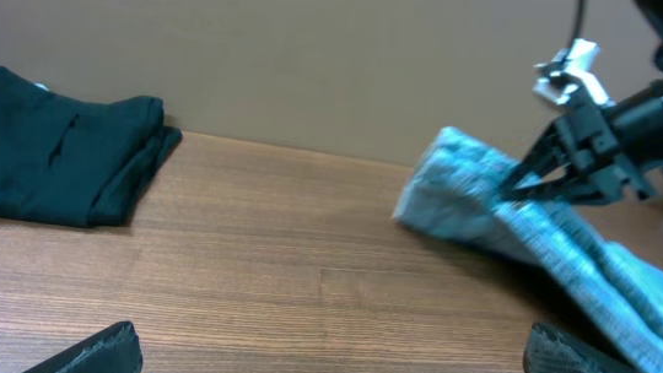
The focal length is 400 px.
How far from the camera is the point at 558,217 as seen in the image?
36.5 cm

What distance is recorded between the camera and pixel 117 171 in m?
0.403

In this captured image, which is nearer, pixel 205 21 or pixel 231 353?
pixel 231 353

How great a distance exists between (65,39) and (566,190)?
1.938 ft

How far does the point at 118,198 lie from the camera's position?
14.66 inches

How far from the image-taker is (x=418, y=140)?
0.627 m

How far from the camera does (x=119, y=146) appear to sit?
43.1 centimetres

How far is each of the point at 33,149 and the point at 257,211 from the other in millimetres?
230

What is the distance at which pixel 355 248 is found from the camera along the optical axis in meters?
0.425

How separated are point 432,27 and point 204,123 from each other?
34.4cm

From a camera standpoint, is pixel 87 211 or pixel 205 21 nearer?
pixel 87 211

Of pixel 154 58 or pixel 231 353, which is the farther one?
pixel 154 58

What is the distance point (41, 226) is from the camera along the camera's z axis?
1.149 feet

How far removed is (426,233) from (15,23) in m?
0.564

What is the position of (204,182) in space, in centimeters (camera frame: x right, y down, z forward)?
(-15.1, -0.5, 47.7)

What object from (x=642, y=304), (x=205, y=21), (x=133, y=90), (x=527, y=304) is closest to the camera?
(x=642, y=304)

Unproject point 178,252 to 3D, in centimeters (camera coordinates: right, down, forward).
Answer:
(-13.8, 6.0, 36.0)

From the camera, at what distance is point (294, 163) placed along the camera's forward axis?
0.574 meters

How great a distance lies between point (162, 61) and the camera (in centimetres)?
53.2

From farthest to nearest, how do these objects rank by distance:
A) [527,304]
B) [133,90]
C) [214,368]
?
[133,90]
[527,304]
[214,368]

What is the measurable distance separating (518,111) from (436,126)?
128 millimetres

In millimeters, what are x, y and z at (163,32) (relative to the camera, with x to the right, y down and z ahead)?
(-212, -195, 512)

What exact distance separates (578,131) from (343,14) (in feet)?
1.077
